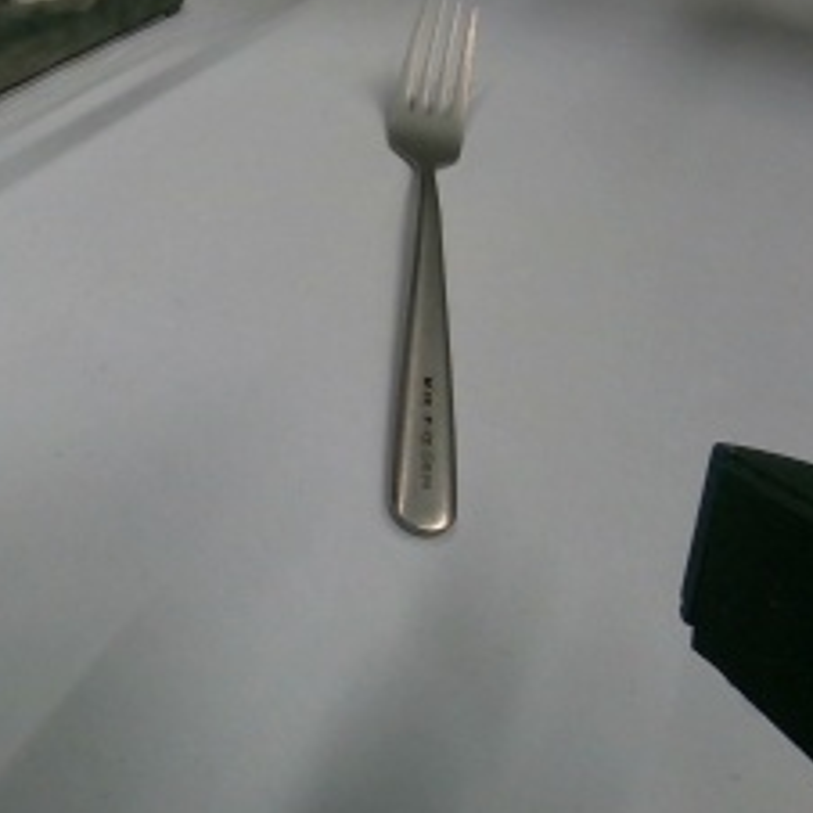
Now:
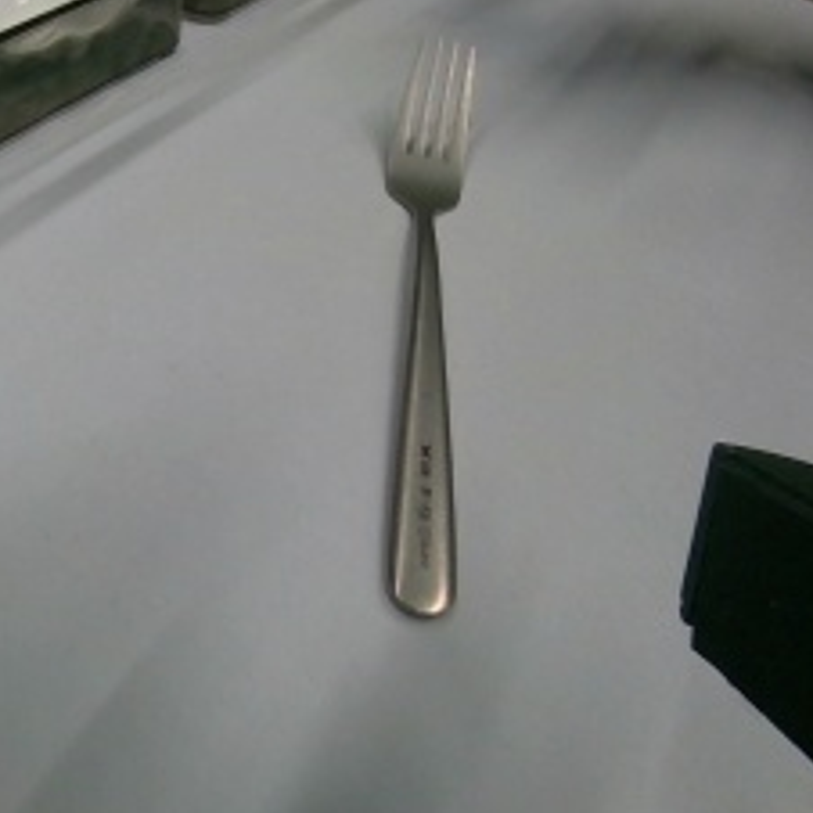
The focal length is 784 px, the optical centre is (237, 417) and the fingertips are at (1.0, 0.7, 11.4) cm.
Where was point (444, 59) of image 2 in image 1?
[447, 16]
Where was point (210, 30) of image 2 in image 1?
out of view
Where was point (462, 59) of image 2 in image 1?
[464, 17]
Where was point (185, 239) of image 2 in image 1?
[191, 186]
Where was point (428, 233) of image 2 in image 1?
[430, 187]
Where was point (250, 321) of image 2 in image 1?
[254, 265]
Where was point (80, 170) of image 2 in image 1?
[87, 120]
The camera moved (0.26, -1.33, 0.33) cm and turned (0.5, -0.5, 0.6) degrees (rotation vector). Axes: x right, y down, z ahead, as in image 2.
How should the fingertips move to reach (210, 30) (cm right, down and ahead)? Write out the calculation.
In image 1: out of view, so can't triangulate
Estimated depth ≈ 29.4 cm
Right of the camera = (x - centre x) × depth / focal length = (210 - 237) × 29.4 / 784 = -1.0 cm
Down from the camera = (y - centre y) × depth / focal length = (30 - 417) × 29.4 / 784 = -14.5 cm
From the fingertips = (right, down, depth) - fingertips = (-1.0, -14.5, 29.4) - (1.0, 0.7, 11.4) = (-2.0, -15.2, 18.0) cm
Between the fingers? no
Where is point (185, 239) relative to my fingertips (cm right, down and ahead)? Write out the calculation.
In image 1: (191, 186)
Lens distortion: small
With the camera's turn undone = (191, 186) rotated by (-0.5, 0.5, -0.6) degrees = (196, 194)
Shift in y = 194 - 239 = -45 px
Pixels from centre = 194 - 417 = -223 px
Depth = (focal length × move down - pixels from centre × move ahead) / shift = (784 × (-1.33) - (-223) × 0.33) / (-45) = (-1042.72 - (-73.59)) / (-45) = -969.13 / (-45) = 21.5 cm
Right of the camera = (x - centre x) × depth / focal length = (185 - 237) × 21.5 / 784 = -1.4 cm
Down from the camera = (y - centre y) × depth / focal length = (239 - 417) × 21.5 / 784 = -4.9 cm
From the fingertips = (right, down, depth) - fingertips = (-1.4, -4.9, 21.5) - (1.0, 0.7, 11.4) = (-2.4, -5.6, 10.1) cm
Between the fingers? no
